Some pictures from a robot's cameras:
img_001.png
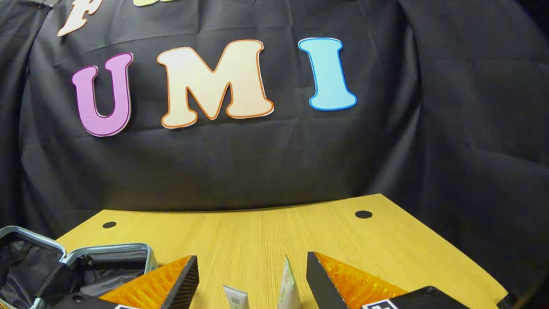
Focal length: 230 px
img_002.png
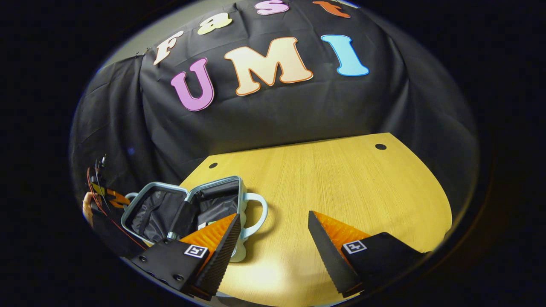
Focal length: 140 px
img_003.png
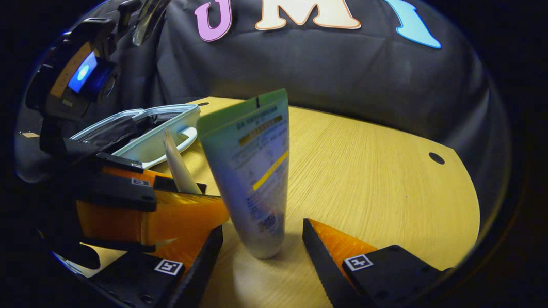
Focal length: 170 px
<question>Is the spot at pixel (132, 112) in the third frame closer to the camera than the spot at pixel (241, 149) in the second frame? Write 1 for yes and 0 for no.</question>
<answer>1</answer>
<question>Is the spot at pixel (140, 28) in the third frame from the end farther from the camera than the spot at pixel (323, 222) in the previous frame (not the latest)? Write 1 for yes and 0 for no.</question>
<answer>1</answer>
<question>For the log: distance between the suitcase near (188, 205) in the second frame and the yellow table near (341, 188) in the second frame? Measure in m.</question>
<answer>0.518</answer>
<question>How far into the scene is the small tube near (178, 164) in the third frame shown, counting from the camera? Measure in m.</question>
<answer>0.124</answer>
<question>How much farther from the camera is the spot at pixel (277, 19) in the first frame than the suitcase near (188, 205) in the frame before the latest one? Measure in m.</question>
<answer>0.318</answer>
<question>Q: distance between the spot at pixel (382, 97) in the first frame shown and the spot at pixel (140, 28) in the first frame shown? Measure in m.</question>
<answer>0.998</answer>
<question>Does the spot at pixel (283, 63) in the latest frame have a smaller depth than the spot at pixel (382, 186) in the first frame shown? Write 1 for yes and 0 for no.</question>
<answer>1</answer>
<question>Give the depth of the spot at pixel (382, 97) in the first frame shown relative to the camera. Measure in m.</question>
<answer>0.765</answer>
